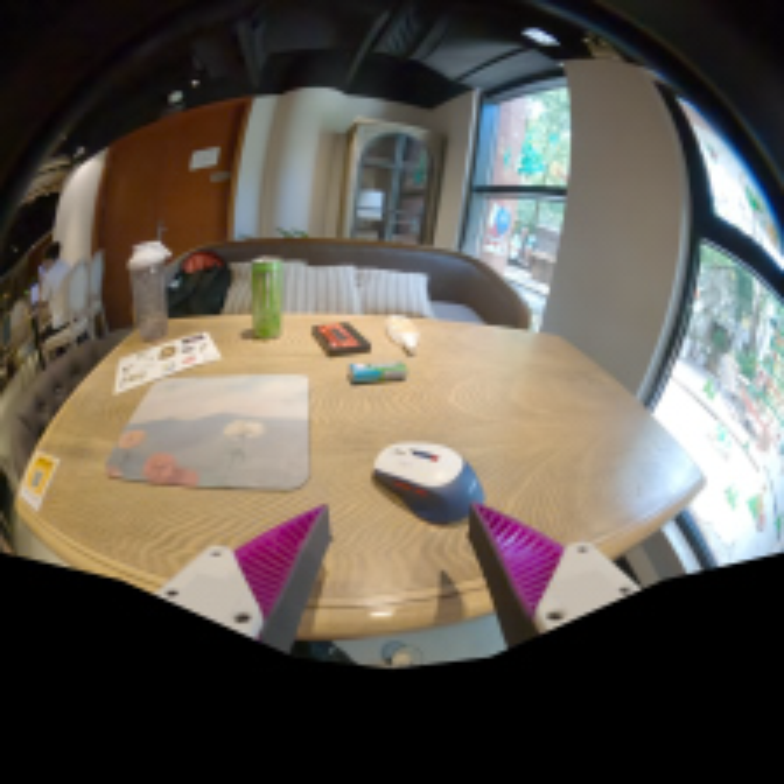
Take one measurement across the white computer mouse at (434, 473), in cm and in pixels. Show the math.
True size ~ 6.4 cm
Edges: (406, 505), (453, 453)
Apparent size = sqrt((453 - 406)**2 + (505 - 453)**2) = 70 px
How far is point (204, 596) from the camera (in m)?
0.064
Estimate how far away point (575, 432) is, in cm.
39.3
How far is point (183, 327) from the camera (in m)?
0.565
